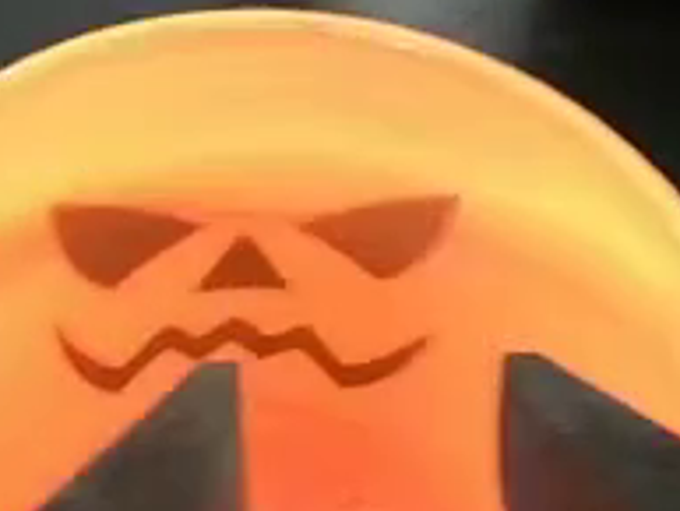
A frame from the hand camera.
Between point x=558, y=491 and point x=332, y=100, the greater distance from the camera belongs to point x=332, y=100.
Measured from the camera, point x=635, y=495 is 78 millimetres away.
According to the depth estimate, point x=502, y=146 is 222 millimetres from the camera.
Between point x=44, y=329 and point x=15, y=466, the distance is 32 millimetres.
